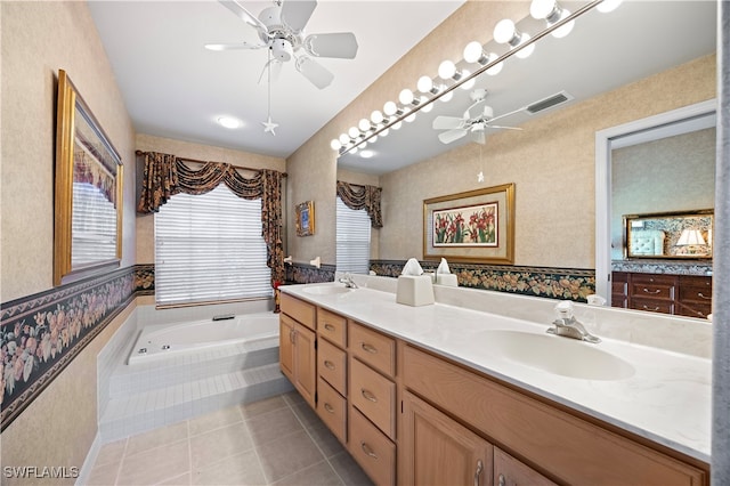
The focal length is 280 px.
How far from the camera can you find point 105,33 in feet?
5.45

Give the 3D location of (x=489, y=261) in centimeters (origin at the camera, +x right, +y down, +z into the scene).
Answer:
(62, 9, 140)

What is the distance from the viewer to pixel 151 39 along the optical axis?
170 centimetres

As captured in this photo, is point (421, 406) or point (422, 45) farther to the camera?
point (422, 45)

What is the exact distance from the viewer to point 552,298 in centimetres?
117

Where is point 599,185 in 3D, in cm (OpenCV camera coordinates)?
(86, -21, 103)

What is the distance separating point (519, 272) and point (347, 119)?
1972 mm

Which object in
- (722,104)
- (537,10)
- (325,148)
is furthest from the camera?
(325,148)

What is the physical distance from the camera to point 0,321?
2.63 feet

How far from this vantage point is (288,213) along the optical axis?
147 inches

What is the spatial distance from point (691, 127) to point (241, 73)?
2.38 m

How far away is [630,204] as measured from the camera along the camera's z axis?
0.97m

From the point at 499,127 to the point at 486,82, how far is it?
0.90 feet

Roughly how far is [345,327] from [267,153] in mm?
2958

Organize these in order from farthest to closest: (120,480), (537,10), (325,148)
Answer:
(325,148)
(120,480)
(537,10)

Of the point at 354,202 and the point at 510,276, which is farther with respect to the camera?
the point at 354,202

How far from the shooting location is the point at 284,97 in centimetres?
231

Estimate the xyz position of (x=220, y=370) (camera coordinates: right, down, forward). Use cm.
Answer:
(-118, 104, 229)

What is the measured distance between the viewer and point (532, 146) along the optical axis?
1.22 metres

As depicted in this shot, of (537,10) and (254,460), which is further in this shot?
(254,460)

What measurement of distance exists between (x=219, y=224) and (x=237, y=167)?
29.3 inches

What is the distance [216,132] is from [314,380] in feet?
8.90

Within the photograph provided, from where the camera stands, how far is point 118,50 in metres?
1.80
